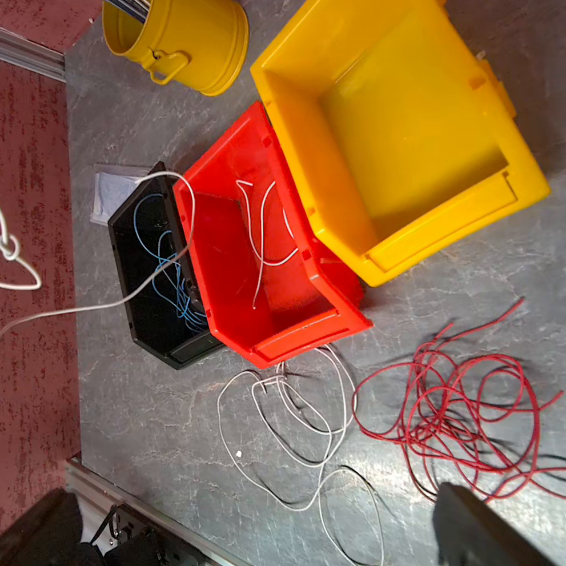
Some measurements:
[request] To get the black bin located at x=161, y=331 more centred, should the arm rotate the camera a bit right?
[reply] No
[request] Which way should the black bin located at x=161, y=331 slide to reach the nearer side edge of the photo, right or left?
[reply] Left
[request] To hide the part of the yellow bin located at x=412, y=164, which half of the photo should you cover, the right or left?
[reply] Right
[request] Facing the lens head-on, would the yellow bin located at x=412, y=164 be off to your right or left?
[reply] Left
